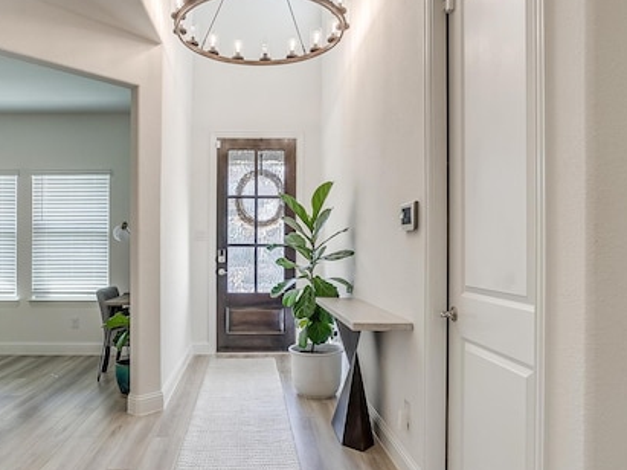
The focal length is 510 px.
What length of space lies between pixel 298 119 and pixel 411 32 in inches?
123

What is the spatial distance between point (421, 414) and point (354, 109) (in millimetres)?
2347

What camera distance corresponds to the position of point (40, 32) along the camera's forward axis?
288cm

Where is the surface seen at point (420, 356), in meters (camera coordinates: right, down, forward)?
(0.47, 0.54, 2.28)

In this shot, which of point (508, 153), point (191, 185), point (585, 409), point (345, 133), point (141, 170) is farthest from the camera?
point (191, 185)

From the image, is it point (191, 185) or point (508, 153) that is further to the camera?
point (191, 185)

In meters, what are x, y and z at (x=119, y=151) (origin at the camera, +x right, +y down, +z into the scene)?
(-2.10, -0.89, 5.42)

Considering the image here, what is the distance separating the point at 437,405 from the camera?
2.17 m

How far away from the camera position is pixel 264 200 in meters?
5.45

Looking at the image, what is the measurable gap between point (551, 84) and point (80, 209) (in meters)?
5.08

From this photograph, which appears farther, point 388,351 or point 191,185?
point 191,185

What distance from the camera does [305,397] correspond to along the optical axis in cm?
381

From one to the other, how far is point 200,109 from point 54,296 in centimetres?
256

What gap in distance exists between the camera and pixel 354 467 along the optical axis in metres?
2.60

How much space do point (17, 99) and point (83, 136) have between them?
28.3 inches

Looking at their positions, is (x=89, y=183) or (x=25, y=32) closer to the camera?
(x=25, y=32)

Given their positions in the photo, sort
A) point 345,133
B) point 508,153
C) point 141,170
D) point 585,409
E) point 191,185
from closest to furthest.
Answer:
point 585,409
point 508,153
point 141,170
point 345,133
point 191,185

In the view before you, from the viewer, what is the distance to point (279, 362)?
4.97 metres

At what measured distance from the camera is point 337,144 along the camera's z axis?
179 inches

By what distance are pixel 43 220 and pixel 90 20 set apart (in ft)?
9.66

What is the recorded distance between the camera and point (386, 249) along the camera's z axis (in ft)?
9.58

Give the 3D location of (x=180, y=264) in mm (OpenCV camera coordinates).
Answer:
(-1223, 275, 4596)

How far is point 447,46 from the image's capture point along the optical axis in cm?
224
